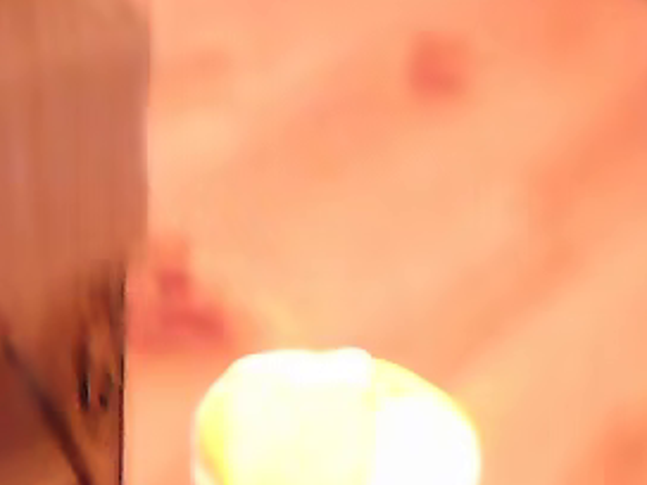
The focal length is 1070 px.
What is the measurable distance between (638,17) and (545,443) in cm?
36.0

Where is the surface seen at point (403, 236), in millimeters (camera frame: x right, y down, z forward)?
(36, -3, 490)

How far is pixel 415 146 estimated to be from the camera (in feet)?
1.784

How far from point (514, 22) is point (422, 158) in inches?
6.20

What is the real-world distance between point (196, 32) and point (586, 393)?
0.301 meters

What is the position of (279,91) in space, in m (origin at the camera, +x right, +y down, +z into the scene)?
(-0.023, -0.079, 0.565)

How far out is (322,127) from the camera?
21.50 inches

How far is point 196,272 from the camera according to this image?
0.453 meters

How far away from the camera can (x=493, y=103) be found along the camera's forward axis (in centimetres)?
58.3

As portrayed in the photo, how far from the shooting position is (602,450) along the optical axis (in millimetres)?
409

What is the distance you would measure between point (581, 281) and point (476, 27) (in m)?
0.218

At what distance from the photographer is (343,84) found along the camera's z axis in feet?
1.898

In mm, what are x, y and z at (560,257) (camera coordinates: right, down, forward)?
(108, 7, 492)

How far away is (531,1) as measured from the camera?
0.673 meters

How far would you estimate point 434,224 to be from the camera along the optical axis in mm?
499

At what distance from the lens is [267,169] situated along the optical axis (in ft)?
1.690
